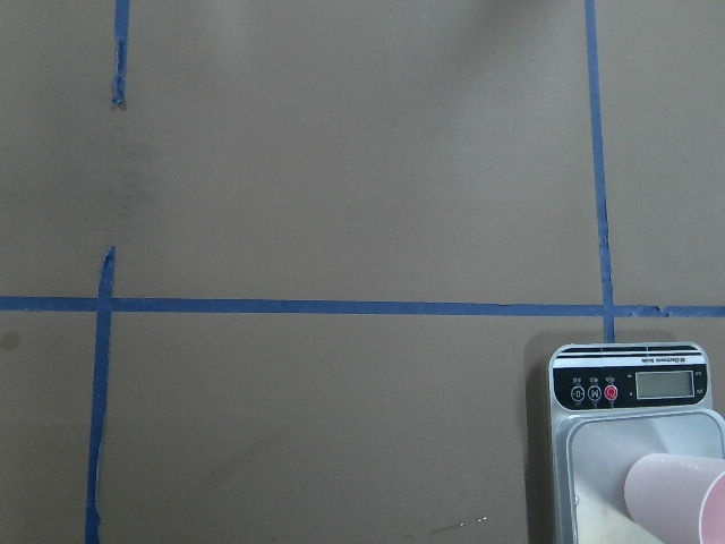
farther one between the surface at <607, 223> and the surface at <300, 520> = The surface at <607, 223>.
the surface at <185, 22> depth from viewpoint = 40.7 centimetres.
the surface at <170, 147> depth (from camera) = 39.4 centimetres.
farther object (the surface at <48, 37> | the surface at <426, 20>) = The surface at <426, 20>.
the surface at <169, 330> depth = 38.1 centimetres.
d(the surface at <300, 520>, the surface at <426, 20>) = 41.1 centimetres.
range the surface at <170, 147> to the surface at <48, 37> = 11.9 centimetres.
distance the surface at <607, 223> to the surface at <169, 330> = 37.1 centimetres.
